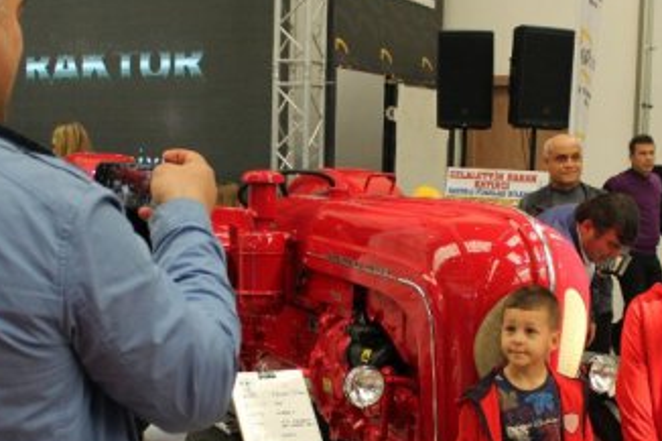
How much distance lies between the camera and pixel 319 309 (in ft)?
12.6

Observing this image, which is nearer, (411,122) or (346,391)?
(346,391)

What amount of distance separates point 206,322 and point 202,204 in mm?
186

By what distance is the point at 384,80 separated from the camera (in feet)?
31.3

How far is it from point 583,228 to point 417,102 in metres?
6.42

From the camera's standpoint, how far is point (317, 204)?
3915 millimetres

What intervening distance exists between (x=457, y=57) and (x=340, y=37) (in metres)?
2.14

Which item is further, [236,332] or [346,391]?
[346,391]

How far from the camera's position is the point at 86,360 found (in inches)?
41.6

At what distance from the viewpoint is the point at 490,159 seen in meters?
9.89

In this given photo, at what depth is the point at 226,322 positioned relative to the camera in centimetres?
115

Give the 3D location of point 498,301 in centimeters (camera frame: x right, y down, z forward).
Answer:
(45, 22, 298)

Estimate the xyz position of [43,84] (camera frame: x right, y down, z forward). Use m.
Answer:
(-2.58, -1.22, 10.17)

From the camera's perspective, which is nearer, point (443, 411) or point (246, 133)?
point (443, 411)

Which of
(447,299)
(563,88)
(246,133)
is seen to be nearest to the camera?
(447,299)

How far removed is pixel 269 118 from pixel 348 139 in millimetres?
681

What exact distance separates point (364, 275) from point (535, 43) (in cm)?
345

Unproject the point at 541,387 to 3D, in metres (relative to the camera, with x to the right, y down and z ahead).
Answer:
(0.53, 0.42, 2.78)

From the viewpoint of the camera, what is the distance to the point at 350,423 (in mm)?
3392

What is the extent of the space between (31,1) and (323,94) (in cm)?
316

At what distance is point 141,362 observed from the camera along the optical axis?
1.05 meters

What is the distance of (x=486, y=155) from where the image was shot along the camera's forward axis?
32.5 ft

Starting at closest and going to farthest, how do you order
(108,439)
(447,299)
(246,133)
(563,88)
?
(108,439)
(447,299)
(563,88)
(246,133)
